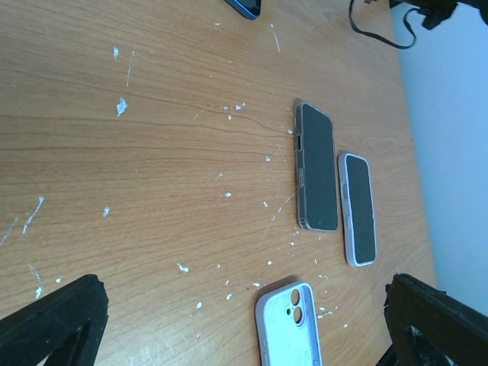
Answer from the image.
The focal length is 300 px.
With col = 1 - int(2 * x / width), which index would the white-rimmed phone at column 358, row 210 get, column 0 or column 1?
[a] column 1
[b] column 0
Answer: b
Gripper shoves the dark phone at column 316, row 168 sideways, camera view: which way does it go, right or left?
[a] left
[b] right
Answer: b
